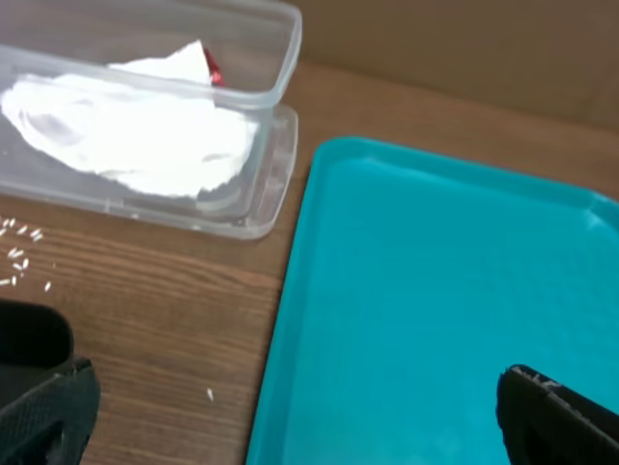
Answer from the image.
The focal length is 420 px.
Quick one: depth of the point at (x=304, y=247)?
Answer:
About 29.0 centimeters from the camera.
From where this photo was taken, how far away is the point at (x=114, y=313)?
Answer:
Maybe 23.4 centimeters.
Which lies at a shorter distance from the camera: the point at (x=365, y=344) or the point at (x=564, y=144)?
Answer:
Should be the point at (x=365, y=344).
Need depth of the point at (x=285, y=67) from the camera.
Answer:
Close to 26.1 centimeters.
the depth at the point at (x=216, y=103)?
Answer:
Maybe 23.0 centimeters.
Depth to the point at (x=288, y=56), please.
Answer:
Around 27.5 centimeters.
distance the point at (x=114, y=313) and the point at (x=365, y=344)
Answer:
Straight line: 14.6 centimeters.
